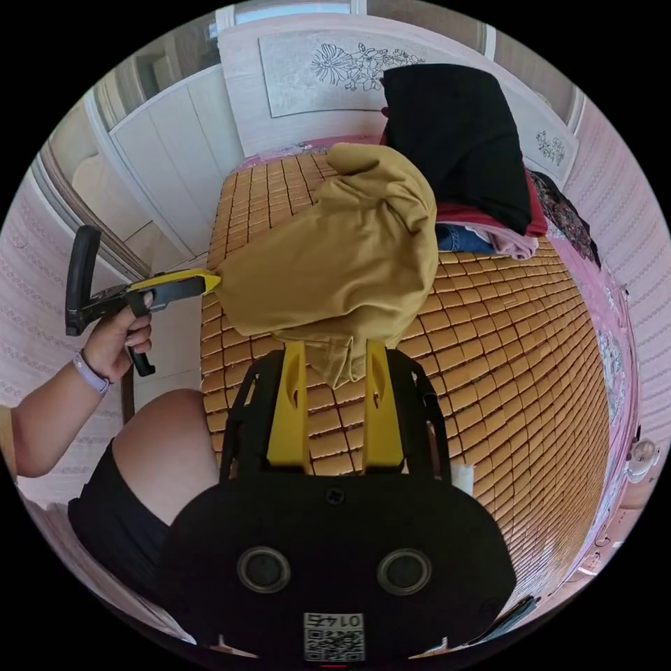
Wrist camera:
Could you estimate how far the point at (279,501) is from the camera?
42 mm
Could you estimate how far the point at (385,493) is from the camera?
43 mm
how far is it the point at (279,501) to the point at (385,493)
29 mm
